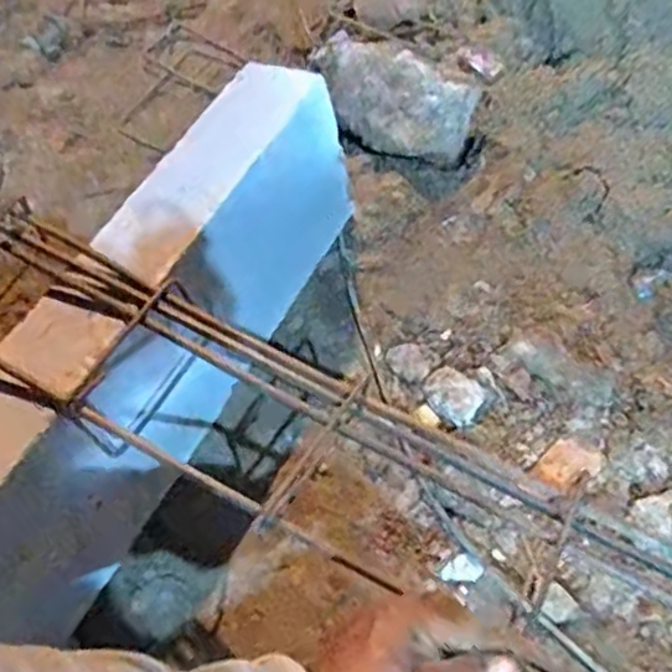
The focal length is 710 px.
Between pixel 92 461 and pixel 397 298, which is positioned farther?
pixel 397 298

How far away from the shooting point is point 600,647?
2.116ft

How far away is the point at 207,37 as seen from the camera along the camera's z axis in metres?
1.10

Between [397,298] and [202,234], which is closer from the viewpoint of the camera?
[202,234]

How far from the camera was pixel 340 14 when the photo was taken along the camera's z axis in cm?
109.2

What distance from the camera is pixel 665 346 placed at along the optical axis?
78.7cm

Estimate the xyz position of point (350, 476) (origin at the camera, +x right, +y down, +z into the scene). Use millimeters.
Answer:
(15, 146, 737)

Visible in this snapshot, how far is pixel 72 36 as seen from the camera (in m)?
1.14

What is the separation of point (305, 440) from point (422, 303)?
0.22 m

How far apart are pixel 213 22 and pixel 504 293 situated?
0.65 meters

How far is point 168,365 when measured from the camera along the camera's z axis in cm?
65.3

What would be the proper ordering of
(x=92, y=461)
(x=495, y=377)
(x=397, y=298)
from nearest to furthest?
1. (x=92, y=461)
2. (x=495, y=377)
3. (x=397, y=298)

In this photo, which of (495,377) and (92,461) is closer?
(92,461)

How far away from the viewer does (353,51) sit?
96.7cm

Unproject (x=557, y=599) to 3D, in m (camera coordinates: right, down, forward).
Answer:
(0.207, 0.247, 0.665)

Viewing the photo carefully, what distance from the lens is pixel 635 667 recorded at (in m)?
0.63

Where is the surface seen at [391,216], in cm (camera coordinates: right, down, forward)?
(7.1, -15.3, 90.9)

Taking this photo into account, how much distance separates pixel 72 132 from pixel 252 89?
1.289 ft

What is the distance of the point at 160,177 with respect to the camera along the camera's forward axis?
68.4 centimetres

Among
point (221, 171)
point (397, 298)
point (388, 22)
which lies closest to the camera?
point (221, 171)

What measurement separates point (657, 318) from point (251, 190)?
1.568 ft

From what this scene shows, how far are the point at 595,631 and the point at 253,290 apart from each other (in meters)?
0.46

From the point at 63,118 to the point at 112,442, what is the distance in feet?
2.00
